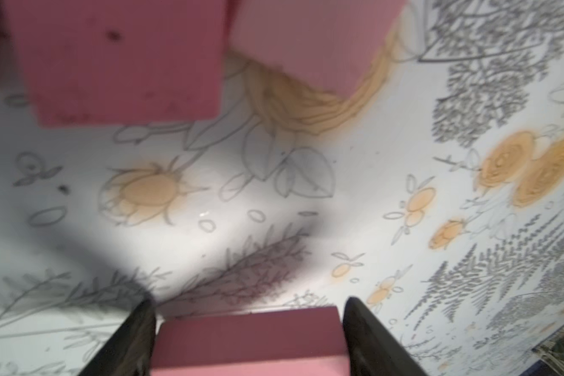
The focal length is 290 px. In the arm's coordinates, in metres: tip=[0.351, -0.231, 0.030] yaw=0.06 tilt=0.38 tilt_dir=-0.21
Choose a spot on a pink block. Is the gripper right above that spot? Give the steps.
Pink block: pixel (268, 358)
Spot straight below the gripper: (245, 311)
Gap right in the image ≈ 0.002 m
Gap up in the image ≈ -0.002 m
Image right, in the arm's axes = (cos(yaw), sin(yaw)) = (cos(0.06), sin(0.06)) = (0.998, 0.060)
Image up, in the arm's axes = (-sin(yaw), cos(yaw)) = (-0.060, 0.998)
Move = gap right × image right + gap up × image up = 0.002 × (0.998, 0.060) + (-0.002) × (-0.060, 0.998) = (0.002, -0.002) m
Target = tip + move = (0.351, -0.231) + (0.002, -0.002) = (0.353, -0.233) m
Length of the move = √(0.002² + (-0.002)²) = 0.003 m
Lined up (within 0.02 m)? 0.003 < 0.02, so yes
